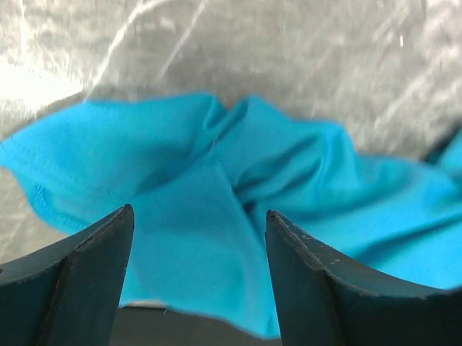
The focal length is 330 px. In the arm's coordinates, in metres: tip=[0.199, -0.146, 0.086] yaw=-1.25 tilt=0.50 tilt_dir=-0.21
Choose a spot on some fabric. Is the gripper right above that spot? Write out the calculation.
Fabric: at (201, 169)
Going straight down, the gripper lands at: (178, 167)
Offset right in the image ≈ 0.012 m
Offset up in the image ≈ 0.001 m
Image right, in the arm's axes = (cos(yaw), sin(yaw)) = (cos(-1.25), sin(-1.25)) = (0.315, -0.949)
Image up, in the arm's axes = (-sin(yaw), cos(yaw)) = (0.949, 0.315)
Move = offset right × image right + offset up × image up = 0.012 × (0.315, -0.949) + 0.001 × (0.949, 0.315) = (0.005, -0.011) m
New position = tip + move = (0.199, -0.146) + (0.005, -0.011) = (0.204, -0.157) m
Length of the move = √(0.005² + (-0.011)²) = 0.012 m
Lined up (within 0.02 m)? 0.012 < 0.02, so yes
